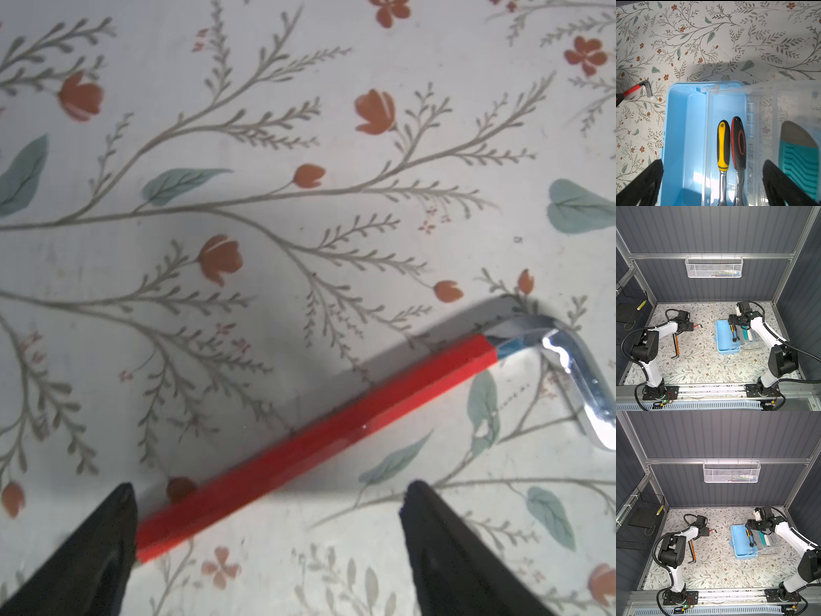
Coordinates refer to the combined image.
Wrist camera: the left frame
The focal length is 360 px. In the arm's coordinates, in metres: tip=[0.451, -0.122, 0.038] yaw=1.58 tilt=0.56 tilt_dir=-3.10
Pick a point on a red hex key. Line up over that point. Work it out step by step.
Red hex key: at (316, 438)
Going straight down, the gripper lands at: (268, 477)
Offset right in the image ≈ 0.015 m
Offset up in the image ≈ 0.011 m
Image right, in the arm's axes = (cos(yaw), sin(yaw)) = (cos(1.58), sin(1.58)) = (-0.009, 1.000)
Image up, in the arm's axes = (-sin(yaw), cos(yaw)) = (-1.000, -0.009)
Move = offset right × image right + offset up × image up = 0.015 × (-0.009, 1.000) + 0.011 × (-1.000, -0.009) = (-0.011, 0.015) m
New position = tip + move = (0.451, -0.122) + (-0.011, 0.015) = (0.440, -0.107) m
Length of the move = √((-0.011)² + 0.015²) = 0.019 m
Lined up already (within 0.02 m)? 0.019 < 0.02, so yes
